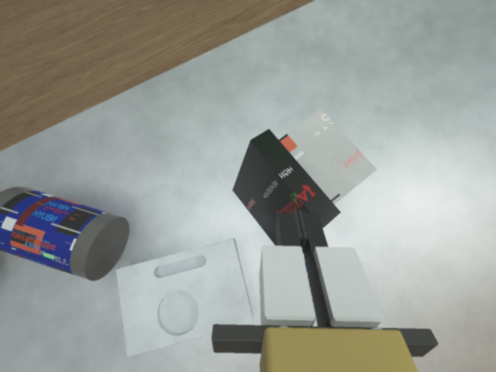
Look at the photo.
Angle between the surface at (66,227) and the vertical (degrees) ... 71
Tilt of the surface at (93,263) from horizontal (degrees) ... 90
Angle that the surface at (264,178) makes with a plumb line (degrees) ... 13
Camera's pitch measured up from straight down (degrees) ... 13
